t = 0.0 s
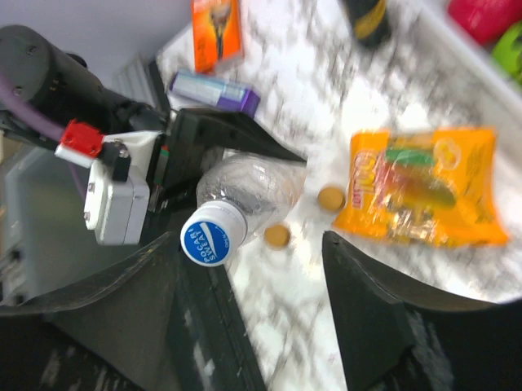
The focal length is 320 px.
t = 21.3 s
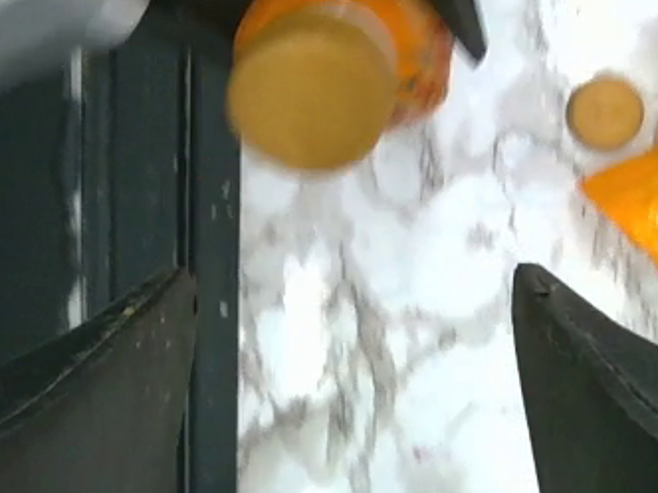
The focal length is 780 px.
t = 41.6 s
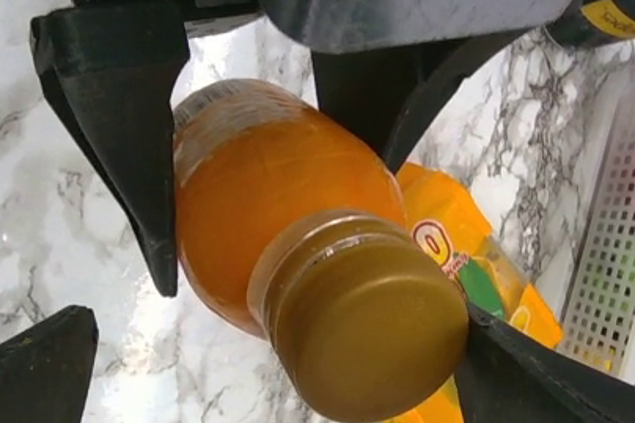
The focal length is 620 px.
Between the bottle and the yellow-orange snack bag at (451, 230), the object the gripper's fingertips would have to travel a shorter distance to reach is the bottle.
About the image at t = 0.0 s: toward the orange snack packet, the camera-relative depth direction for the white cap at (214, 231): farther
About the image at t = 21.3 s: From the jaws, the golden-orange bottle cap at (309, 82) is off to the left as seen in the photo.
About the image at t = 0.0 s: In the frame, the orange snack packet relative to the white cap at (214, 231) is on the right.
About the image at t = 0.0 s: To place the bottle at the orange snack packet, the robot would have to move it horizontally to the right in the image.
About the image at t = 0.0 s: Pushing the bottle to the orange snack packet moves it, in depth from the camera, farther
